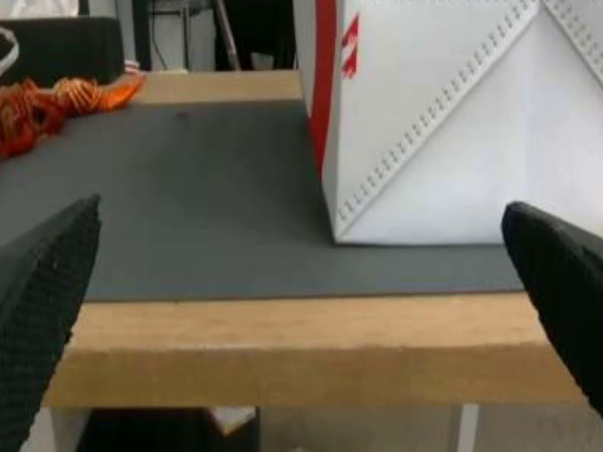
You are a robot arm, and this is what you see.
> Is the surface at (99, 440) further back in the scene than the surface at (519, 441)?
No
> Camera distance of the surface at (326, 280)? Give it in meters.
Approx. 0.23m
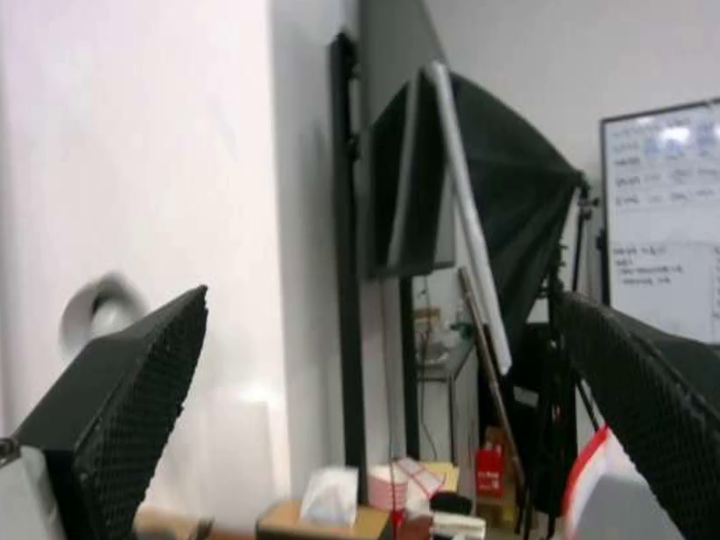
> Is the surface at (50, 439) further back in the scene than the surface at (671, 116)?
No
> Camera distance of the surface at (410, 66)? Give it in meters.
Approx. 1.07m
